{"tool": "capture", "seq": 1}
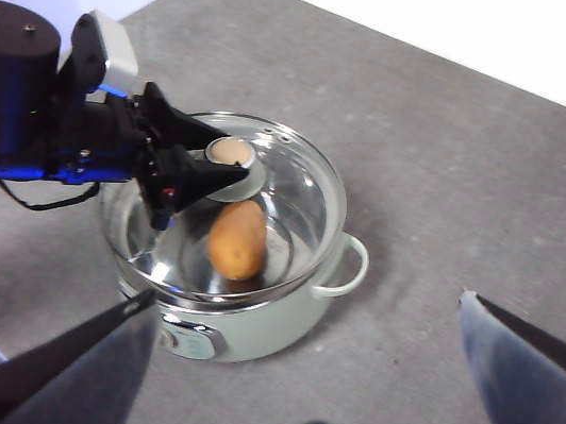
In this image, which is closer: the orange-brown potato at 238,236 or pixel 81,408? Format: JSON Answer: {"value": "pixel 81,408"}
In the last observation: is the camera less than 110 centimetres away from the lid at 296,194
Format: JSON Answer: {"value": true}
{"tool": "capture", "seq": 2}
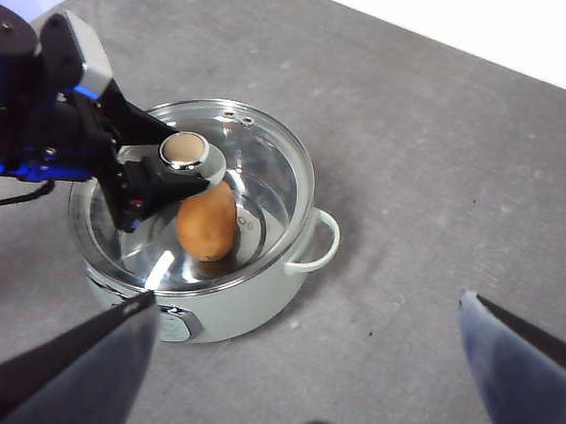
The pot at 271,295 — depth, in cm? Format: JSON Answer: {"value_cm": 47.5}
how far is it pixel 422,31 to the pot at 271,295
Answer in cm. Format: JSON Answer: {"value_cm": 59.6}
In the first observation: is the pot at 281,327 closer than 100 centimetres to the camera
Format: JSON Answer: {"value": true}
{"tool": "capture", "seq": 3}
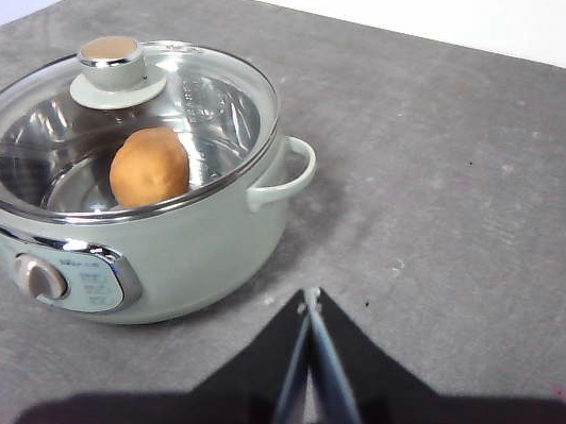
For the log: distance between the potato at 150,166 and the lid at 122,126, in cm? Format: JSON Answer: {"value_cm": 7.3}
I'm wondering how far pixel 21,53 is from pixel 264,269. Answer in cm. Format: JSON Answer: {"value_cm": 58.0}
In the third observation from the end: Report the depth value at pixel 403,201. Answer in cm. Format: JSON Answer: {"value_cm": 65.6}
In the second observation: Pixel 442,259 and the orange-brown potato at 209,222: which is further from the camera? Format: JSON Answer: {"value": "pixel 442,259"}
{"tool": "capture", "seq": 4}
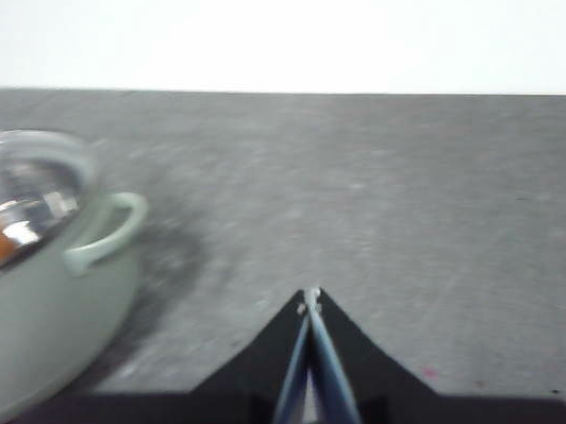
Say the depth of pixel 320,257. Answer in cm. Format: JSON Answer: {"value_cm": 48.3}
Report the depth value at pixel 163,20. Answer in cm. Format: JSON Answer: {"value_cm": 82.7}
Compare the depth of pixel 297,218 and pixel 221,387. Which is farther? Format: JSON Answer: {"value": "pixel 297,218"}
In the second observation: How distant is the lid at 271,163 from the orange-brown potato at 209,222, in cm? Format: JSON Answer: {"value_cm": 9.5}
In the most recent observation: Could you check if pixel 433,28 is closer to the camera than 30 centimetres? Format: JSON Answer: {"value": false}
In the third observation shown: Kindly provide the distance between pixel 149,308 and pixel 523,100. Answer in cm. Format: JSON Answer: {"value_cm": 55.1}
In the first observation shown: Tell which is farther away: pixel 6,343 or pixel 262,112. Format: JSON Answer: {"value": "pixel 262,112"}
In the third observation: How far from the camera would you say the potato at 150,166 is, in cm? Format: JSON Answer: {"value_cm": 39.6}
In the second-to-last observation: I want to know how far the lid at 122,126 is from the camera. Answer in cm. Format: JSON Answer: {"value_cm": 44.4}
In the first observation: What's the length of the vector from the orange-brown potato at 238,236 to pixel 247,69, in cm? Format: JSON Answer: {"value_cm": 43.3}
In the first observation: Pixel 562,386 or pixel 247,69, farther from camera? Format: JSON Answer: {"value": "pixel 247,69"}
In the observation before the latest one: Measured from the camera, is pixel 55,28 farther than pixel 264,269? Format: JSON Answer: {"value": true}
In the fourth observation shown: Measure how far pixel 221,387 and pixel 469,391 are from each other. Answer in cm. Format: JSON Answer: {"value_cm": 32.2}
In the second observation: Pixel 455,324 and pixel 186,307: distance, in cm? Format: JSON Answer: {"value_cm": 30.3}
